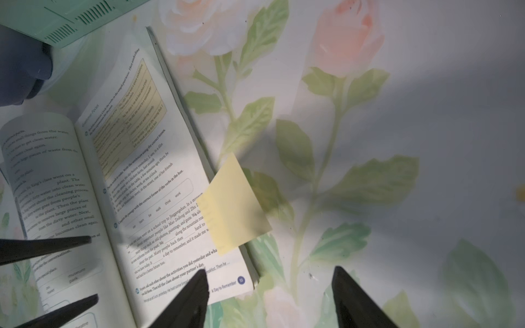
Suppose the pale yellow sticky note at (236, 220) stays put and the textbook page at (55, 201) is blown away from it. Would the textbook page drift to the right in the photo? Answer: No.
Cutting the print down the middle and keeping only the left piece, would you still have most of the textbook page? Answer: Yes.
